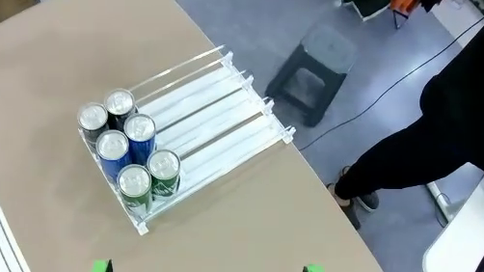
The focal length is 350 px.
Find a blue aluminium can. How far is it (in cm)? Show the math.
Position in the image: (140, 129)
Endpoints: (128, 139), (154, 139)
Size in pixels = 154 - 128 = 26 px
Actual size ≈ 4.2 cm
Distance from the camera = focal length * actual size / size in pixels = 350 * 4.2 / 26 = 56.5 cm
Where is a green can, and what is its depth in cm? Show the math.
Position in the image: (164, 161)
Endpoints: (150, 174), (179, 174)
Size in pixels = 179 - 150 = 29 px
Actual size ≈ 4.4 cm
Distance from the camera = focal length * actual size / size in pixels = 350 * 4.4 / 29 = 53.1 cm
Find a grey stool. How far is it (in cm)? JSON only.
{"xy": [305, 93], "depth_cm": 183.5}
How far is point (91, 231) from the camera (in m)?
0.63
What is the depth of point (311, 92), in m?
1.84
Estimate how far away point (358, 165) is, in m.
1.34
